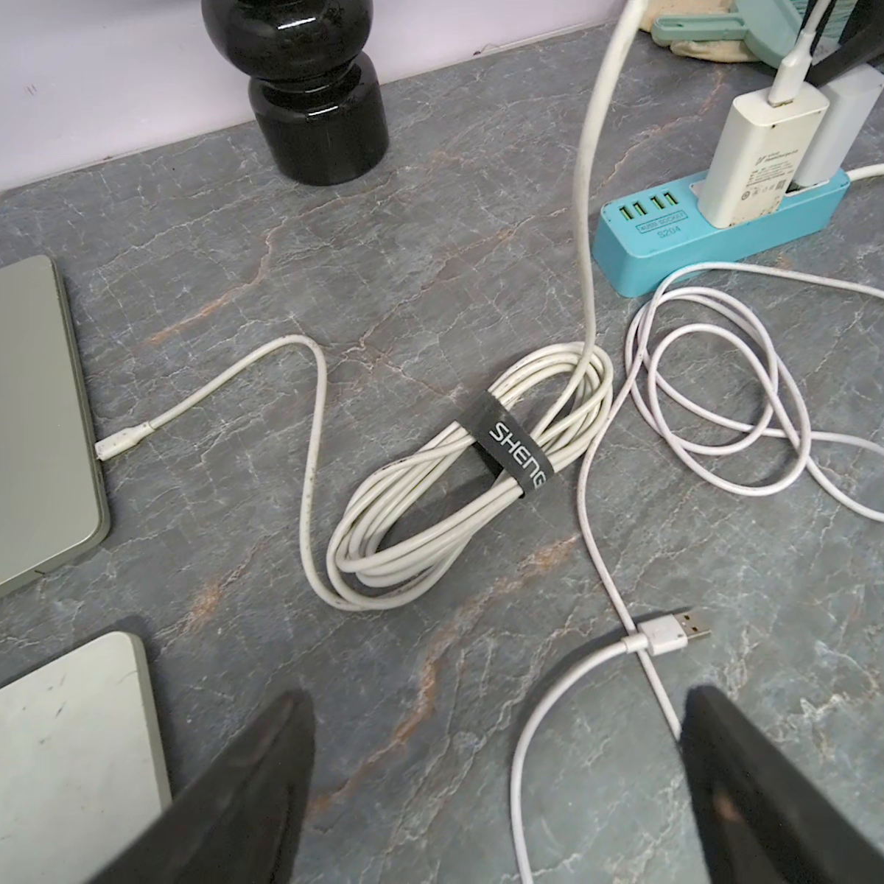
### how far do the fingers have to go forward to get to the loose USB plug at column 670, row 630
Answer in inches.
4 in

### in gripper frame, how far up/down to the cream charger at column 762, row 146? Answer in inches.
Up by 4 in

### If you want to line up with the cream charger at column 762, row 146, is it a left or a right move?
Right

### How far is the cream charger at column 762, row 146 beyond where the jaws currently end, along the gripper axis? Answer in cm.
23 cm

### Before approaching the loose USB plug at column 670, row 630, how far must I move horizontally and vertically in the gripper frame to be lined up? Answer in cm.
Right by 8 cm; down by 8 cm

